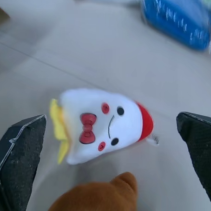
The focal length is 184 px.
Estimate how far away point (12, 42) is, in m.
0.25
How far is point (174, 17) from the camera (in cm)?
33.9
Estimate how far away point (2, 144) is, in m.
0.07
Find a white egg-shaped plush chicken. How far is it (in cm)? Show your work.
Pixel: (102, 124)
Edge pixels: (93, 88), (108, 152)
Size in the image = sqrt((108 - 93)^2 + (152 - 88)^2) = 66 px
Real size: about 6.1 cm
Depth = focal length * real size / size in the image = 184 * 6.1 / 66 = 17.0 cm
